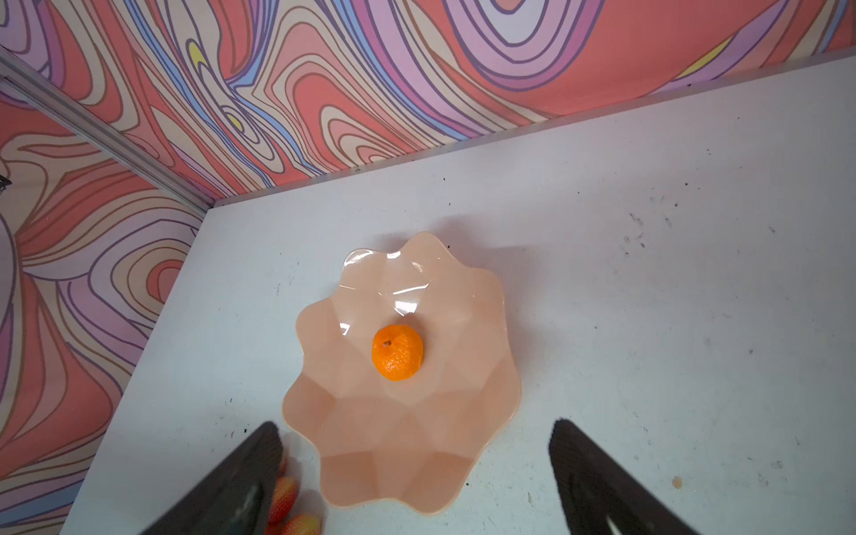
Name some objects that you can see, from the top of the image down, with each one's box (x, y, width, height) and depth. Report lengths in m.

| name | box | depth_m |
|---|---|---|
| beige scalloped bowl | [283, 232, 238, 282] | 0.297 |
| orange fruit | [372, 325, 52, 56] | 0.320 |

